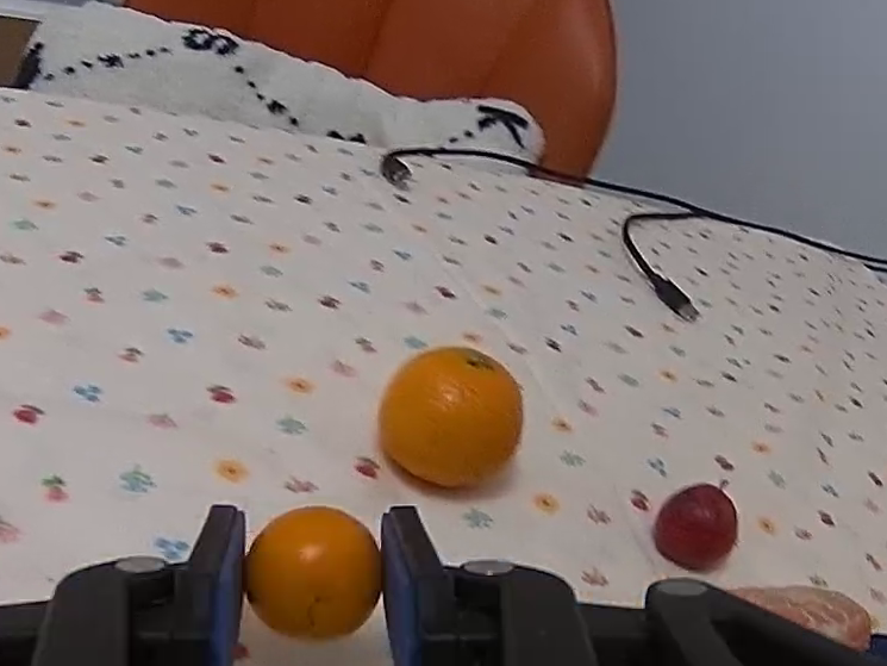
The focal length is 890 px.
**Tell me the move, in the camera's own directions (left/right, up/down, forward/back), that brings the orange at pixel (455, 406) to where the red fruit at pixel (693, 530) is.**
7.1 centimetres to the right / 3.7 centimetres down / 0.5 centimetres forward

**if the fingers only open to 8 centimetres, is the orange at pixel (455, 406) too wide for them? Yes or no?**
No

